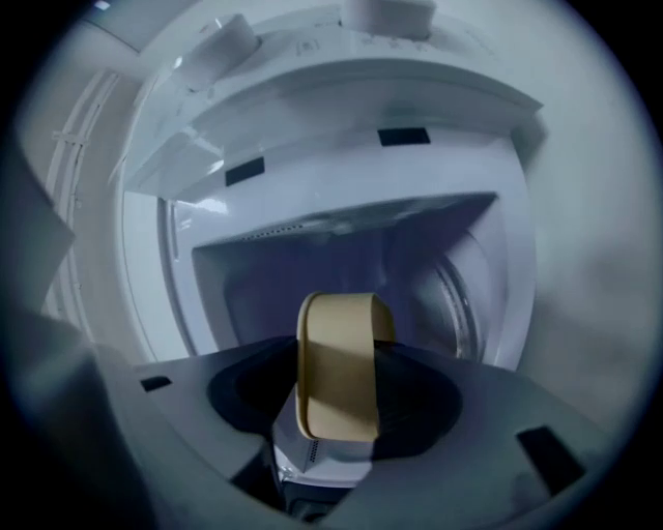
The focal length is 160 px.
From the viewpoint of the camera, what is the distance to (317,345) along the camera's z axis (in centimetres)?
8.8

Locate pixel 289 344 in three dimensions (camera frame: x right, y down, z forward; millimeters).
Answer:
(-25, 47, 83)

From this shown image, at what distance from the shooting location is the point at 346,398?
0.240 ft

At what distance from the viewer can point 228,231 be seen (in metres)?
0.091

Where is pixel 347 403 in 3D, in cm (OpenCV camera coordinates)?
(0.9, 8.1, 7.2)

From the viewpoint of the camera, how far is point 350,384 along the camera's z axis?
76 millimetres

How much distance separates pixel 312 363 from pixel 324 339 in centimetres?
1.7

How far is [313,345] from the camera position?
8.8 cm

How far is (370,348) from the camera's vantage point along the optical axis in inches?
3.21

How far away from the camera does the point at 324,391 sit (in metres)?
0.076

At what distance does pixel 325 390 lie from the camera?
7.6cm

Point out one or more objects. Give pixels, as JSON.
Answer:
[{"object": "yellow food container", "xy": [337, 362]}]
